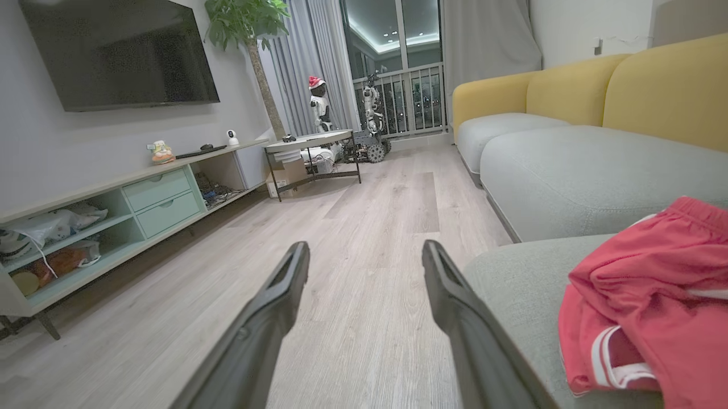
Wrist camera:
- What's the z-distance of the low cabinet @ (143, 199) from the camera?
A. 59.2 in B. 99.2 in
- A.
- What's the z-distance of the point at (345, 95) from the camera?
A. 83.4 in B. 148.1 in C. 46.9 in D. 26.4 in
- B.
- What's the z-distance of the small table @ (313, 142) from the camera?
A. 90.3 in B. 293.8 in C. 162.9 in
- A.
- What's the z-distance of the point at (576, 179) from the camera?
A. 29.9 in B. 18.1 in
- A.
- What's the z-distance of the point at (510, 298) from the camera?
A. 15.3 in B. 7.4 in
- A.
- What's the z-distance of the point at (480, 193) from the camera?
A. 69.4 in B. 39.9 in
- A.
